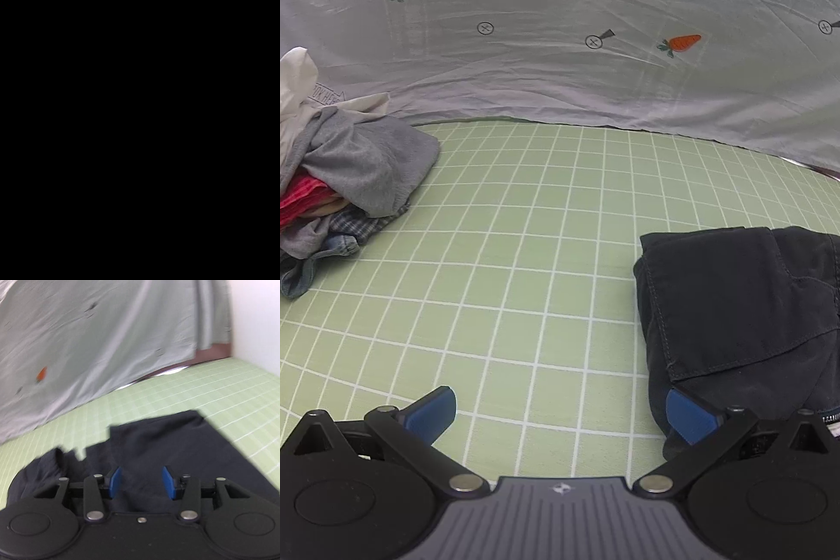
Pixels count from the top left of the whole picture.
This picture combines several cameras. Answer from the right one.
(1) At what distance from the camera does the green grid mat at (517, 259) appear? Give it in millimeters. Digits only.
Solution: 319
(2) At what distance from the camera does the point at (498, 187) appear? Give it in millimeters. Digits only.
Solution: 399
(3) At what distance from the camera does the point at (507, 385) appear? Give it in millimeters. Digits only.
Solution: 236
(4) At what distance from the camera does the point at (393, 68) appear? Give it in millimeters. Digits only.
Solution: 497
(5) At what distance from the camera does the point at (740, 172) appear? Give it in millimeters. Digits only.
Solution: 443
